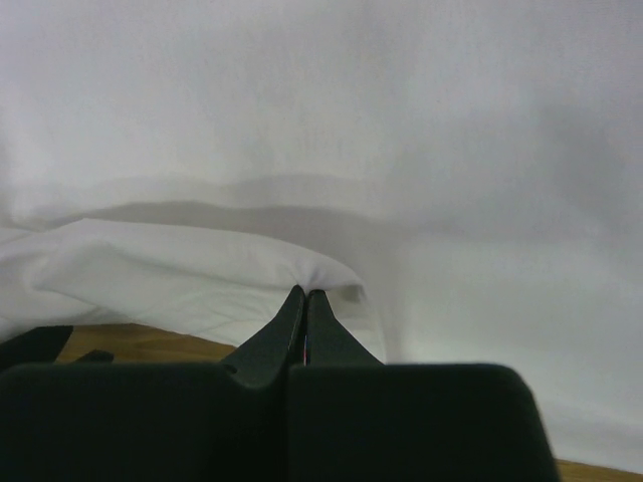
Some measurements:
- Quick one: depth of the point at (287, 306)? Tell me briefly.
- The point at (287, 306) lies at roughly 12.1 cm from the camera.
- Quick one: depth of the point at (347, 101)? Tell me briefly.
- The point at (347, 101) lies at roughly 15.2 cm from the camera.
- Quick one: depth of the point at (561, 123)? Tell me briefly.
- The point at (561, 123) lies at roughly 13.5 cm from the camera.
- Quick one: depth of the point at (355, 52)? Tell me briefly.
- The point at (355, 52) lies at roughly 14.3 cm from the camera.
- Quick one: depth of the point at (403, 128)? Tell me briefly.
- The point at (403, 128) lies at roughly 15.1 cm from the camera.
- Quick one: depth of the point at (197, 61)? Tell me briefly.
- The point at (197, 61) lies at roughly 16.2 cm from the camera.
